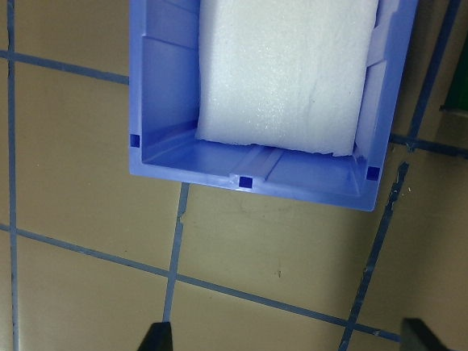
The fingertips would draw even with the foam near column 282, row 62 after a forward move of 22.6 cm.
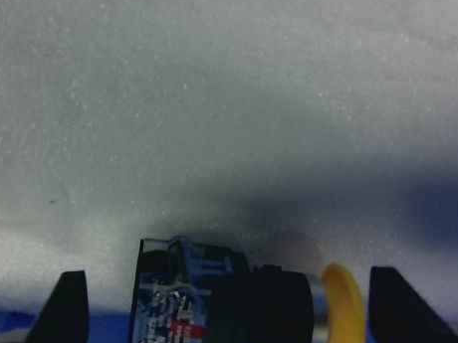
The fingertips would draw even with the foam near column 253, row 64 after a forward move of 1.2 cm.
